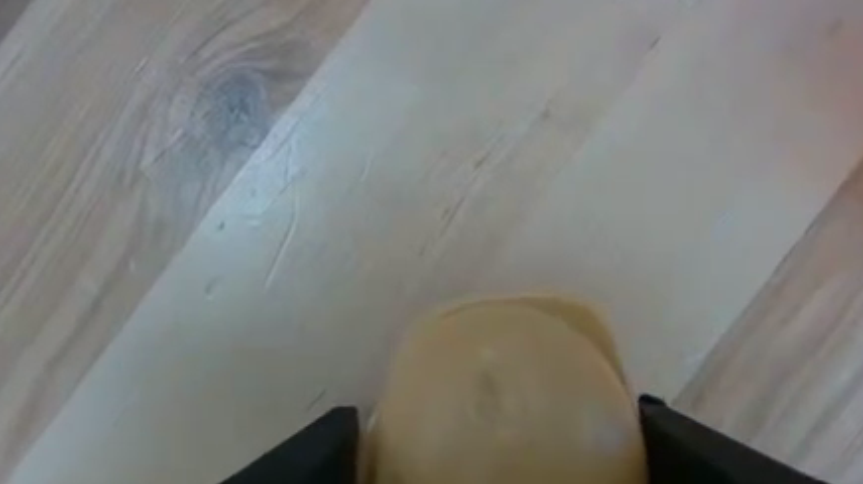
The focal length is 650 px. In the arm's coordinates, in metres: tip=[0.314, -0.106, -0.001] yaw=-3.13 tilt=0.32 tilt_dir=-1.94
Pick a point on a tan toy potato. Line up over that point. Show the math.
Tan toy potato: at (500, 455)
Going straight down, the gripper lands at: (490, 432)
Offset right in the picture ≈ -0.003 m
Offset up in the picture ≈ 0.002 m
Picture right, in the arm's axes = (cos(yaw), sin(yaw)) = (cos(-3.13), sin(-3.13)) = (-1.000, -0.012)
Picture up, in the arm's axes = (-sin(yaw), cos(yaw)) = (0.012, -1.000)
Move = offset right * picture right + offset up * picture up = -0.003 * (-1.000, -0.012) + 0.002 * (0.012, -1.000) = (0.003, -0.002) m
Goal = tip + move = (0.314, -0.106) + (0.003, -0.002) = (0.317, -0.108) m
Distance to move = sqrt(0.003^2 + (-0.002)^2) = 0.004 m
Lined up before the move (within 0.02 m)? 0.004 < 0.02, so yes
